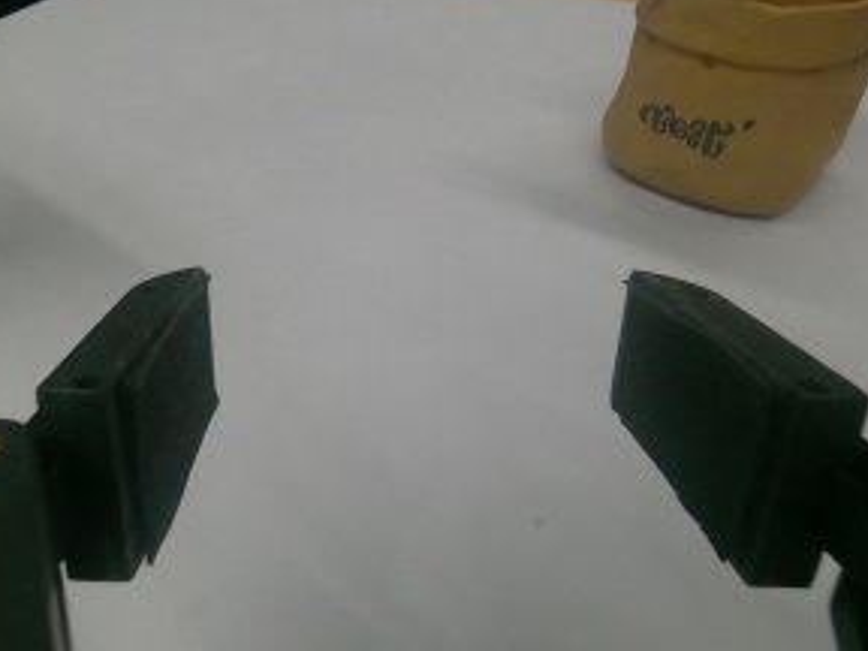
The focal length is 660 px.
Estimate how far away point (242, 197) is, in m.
0.29
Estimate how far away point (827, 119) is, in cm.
21.1
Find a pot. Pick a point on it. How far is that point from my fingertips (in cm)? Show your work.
Where the fingertips would meet: pixel (408, 339), depth ~ 11.2 cm
Pot: pixel (754, 70), depth ~ 20.2 cm
Forward = object depth - fingertip depth = 20.2 - 11.2 = 9.0 cm
Right of the fingertips ~ 11.5 cm
Down from the fingertips ~ -7.7 cm
Straight-line distance = sqrt(forward**2 + right**2 + down**2) = sqrt(9.0**2 + 11.5**2 + (-7.7)**2) = 16.5 cm
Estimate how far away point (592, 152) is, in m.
0.28
